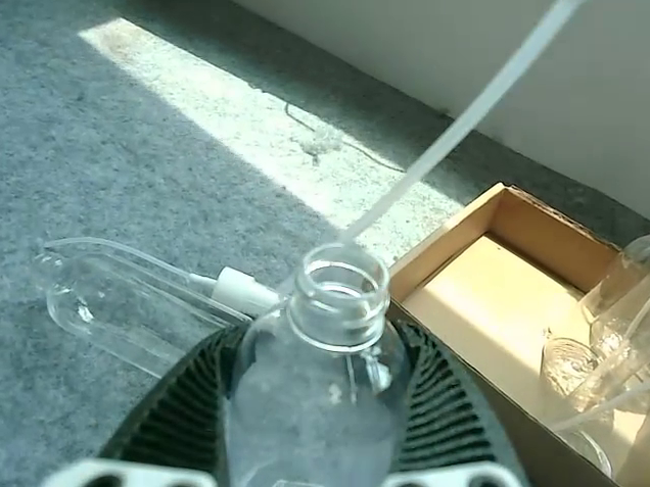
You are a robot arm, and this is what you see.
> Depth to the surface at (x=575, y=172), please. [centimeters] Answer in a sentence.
From the lens, the surface at (x=575, y=172) is about 42.1 cm away.
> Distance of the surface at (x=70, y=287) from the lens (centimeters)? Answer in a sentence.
Looking through the camera, the surface at (x=70, y=287) is about 25.1 cm away.
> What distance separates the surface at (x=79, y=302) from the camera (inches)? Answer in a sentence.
Seen from the camera, the surface at (x=79, y=302) lies at a depth of 9.6 in.
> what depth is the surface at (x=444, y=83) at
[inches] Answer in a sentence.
From the viewpoint of this photo, the surface at (x=444, y=83) is 18.5 in away.
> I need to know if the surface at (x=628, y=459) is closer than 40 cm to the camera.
Yes.
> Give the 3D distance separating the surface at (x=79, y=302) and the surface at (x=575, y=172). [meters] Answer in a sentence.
A straight line from the surface at (x=79, y=302) to the surface at (x=575, y=172) would be 0.412 m long.
